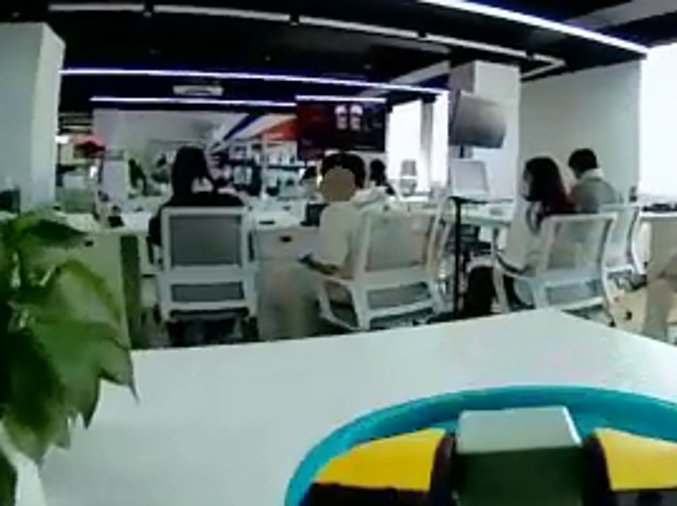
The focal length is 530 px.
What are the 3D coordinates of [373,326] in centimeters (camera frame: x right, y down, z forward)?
(16.1, 34.7, 252.5)

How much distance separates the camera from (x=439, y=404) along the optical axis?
26.2cm

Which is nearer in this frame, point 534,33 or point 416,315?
point 416,315

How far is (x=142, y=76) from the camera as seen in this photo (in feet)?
18.941

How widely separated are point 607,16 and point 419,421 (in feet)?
17.156

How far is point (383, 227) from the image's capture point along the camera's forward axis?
251.4 cm

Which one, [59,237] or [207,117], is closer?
[59,237]

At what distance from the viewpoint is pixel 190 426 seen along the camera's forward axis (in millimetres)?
651

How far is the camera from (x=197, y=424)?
2.168 feet

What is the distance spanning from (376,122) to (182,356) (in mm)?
2691

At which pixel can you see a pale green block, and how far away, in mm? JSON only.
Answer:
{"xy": [519, 477], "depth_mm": 108}

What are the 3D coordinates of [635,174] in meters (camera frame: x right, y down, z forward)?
(2.964, -0.774, 4.683)

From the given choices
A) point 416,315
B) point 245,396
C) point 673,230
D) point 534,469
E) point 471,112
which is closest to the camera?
point 534,469

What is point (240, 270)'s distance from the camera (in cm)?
264.0

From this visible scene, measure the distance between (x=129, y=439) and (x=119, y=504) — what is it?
5.65 inches

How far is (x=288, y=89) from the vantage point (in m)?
6.015

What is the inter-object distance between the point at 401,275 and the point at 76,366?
2304 millimetres

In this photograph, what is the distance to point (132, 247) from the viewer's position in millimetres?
2919
